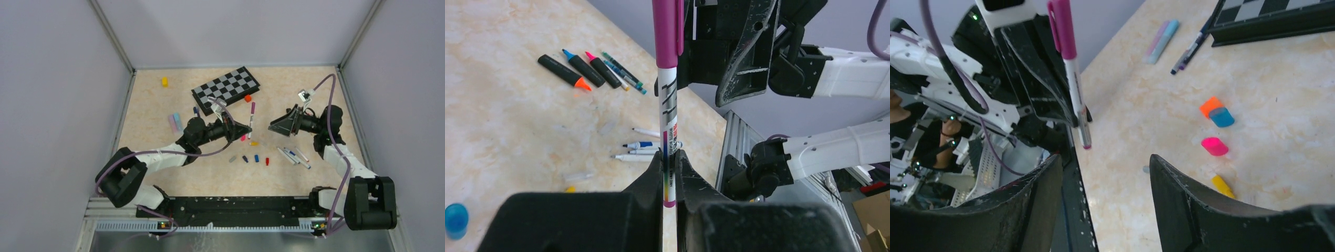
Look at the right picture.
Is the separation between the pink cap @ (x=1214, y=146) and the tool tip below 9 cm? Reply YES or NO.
NO
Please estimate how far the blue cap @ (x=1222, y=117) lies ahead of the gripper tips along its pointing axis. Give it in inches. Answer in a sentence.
The blue cap @ (x=1222, y=117) lies ahead of the gripper tips, along the gripper axis, by 5.4 in.
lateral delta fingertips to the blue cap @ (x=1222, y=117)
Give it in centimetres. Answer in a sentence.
The side-to-side move that centers the gripper on the blue cap @ (x=1222, y=117) is 15.9 cm right.
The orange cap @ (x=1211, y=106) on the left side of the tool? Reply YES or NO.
NO
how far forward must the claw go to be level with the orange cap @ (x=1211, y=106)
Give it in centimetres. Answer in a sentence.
The remaining forward travel before the fingers are even with the orange cap @ (x=1211, y=106) is 17.1 cm.
